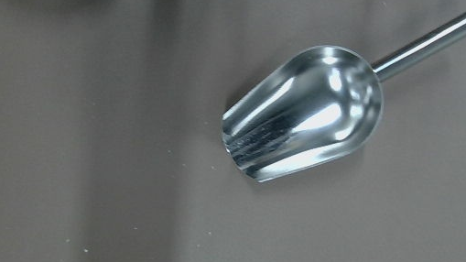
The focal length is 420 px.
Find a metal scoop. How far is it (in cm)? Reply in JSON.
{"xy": [315, 110], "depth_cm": 37.5}
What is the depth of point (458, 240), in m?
0.412
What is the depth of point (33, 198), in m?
0.396
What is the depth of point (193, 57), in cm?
39.7
